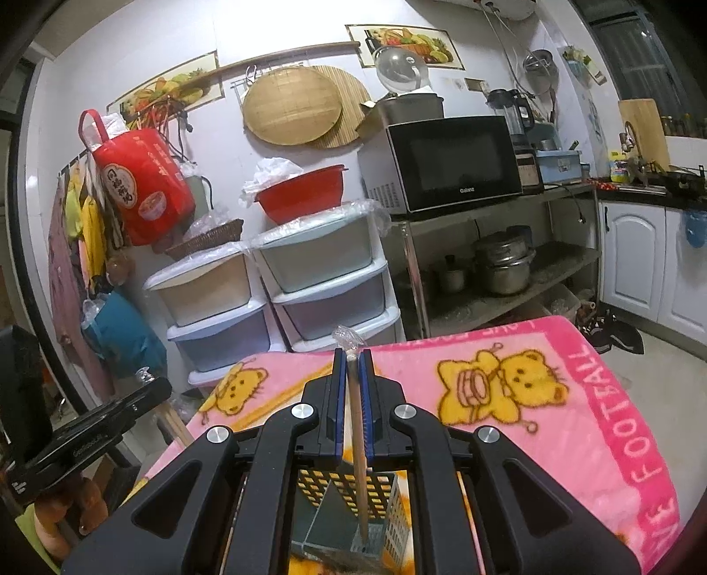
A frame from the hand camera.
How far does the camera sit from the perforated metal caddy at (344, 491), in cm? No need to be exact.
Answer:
20 cm
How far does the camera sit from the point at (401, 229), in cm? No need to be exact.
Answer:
70 cm
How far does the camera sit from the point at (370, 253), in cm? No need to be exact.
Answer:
75 cm
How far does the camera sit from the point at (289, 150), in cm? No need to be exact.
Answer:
92 cm
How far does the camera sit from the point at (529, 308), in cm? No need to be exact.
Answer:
96 cm
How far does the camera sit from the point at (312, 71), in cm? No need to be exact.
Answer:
82 cm
